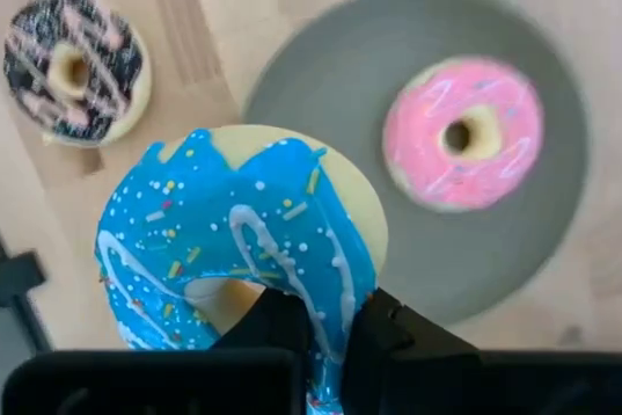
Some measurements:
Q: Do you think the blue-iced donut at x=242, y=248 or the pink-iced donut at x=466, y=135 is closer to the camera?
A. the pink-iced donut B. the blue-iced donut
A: B.
